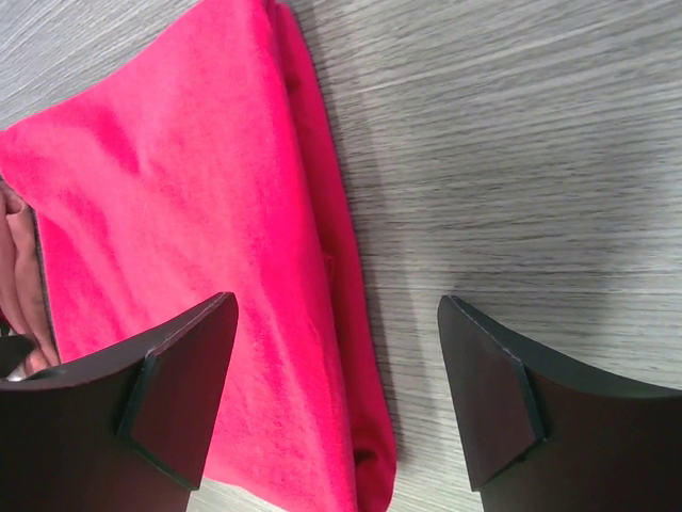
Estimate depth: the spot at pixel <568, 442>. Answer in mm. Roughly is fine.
66
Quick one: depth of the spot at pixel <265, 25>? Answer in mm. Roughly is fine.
139
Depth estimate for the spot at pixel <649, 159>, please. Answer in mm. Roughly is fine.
108
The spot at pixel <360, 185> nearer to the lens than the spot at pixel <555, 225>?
No
